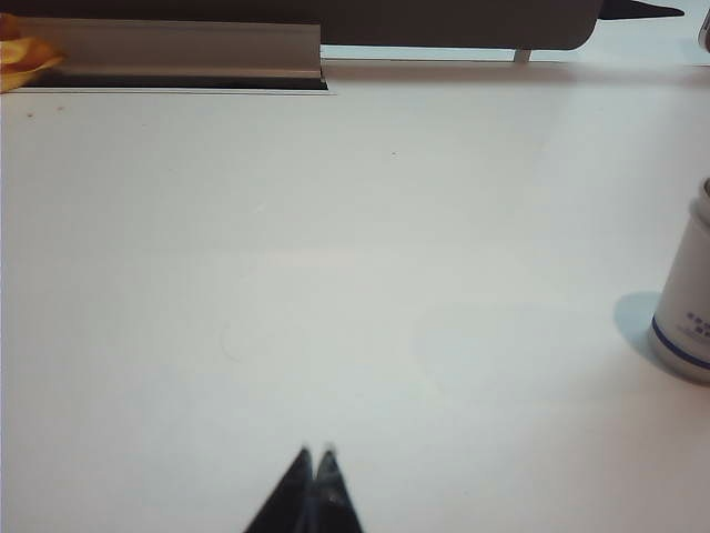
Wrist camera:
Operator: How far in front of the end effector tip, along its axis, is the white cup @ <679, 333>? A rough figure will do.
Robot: 16 cm.
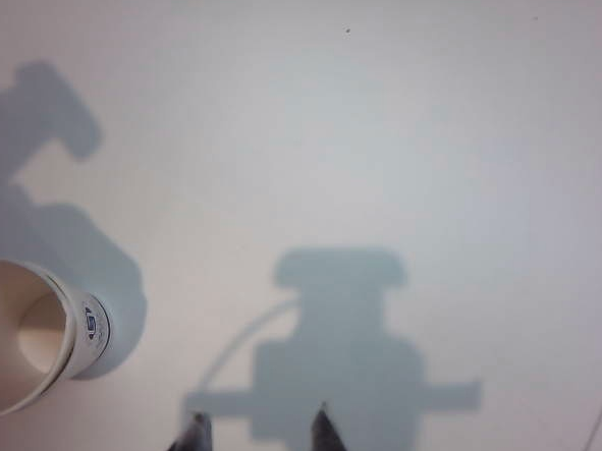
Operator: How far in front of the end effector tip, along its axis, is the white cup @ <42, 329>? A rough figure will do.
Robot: 16 cm.
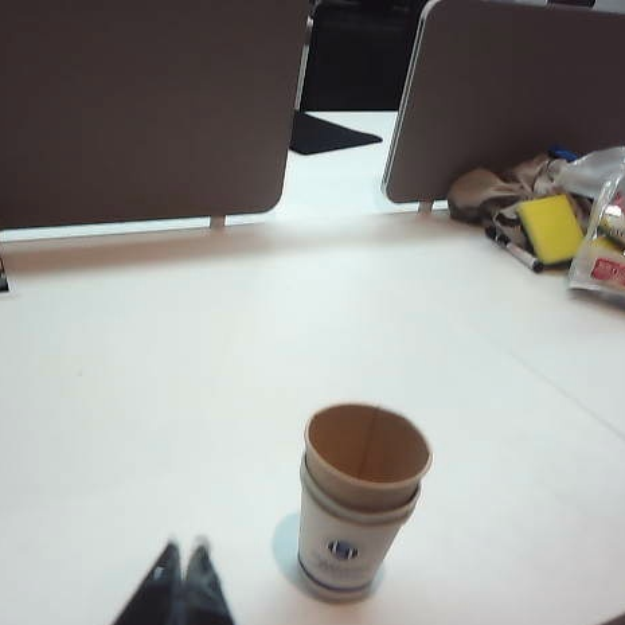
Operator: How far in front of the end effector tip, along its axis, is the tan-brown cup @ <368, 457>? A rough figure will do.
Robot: 25 cm.
